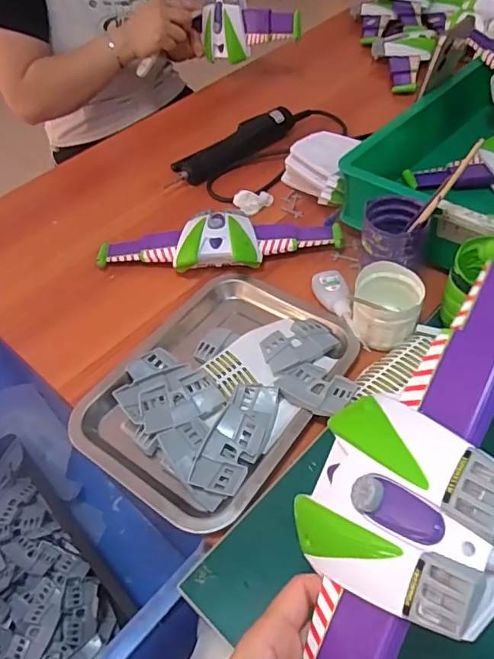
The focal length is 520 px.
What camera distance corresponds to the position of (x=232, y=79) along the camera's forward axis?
977 millimetres

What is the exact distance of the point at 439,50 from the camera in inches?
24.52

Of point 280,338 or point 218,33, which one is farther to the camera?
point 218,33

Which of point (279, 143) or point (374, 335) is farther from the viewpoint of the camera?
point (279, 143)

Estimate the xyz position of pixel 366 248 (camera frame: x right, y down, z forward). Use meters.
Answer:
(0.119, -0.081, 0.518)

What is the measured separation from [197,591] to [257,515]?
0.069 m

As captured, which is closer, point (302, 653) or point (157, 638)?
point (302, 653)

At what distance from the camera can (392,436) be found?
0.248 m

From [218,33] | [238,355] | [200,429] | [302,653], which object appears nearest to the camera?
[302,653]

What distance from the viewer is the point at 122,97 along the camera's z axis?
100.7cm

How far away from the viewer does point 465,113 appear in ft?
2.408

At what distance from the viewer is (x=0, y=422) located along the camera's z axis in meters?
0.863

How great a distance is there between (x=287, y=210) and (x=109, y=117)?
21.46 inches

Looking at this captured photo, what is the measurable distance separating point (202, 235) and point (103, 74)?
51.9cm

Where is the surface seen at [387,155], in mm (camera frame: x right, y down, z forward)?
(171, -211, 631)

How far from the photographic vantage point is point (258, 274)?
601 mm

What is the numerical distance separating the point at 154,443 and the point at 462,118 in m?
0.618

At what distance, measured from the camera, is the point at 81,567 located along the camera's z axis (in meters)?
0.735

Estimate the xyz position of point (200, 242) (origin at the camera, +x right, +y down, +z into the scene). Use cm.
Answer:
(-5.3, -9.8, 58.5)

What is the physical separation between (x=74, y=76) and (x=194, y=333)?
617 millimetres

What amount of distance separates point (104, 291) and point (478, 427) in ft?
1.541

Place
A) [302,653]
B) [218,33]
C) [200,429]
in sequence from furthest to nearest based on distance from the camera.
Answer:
[218,33] → [200,429] → [302,653]

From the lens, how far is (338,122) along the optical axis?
798 mm
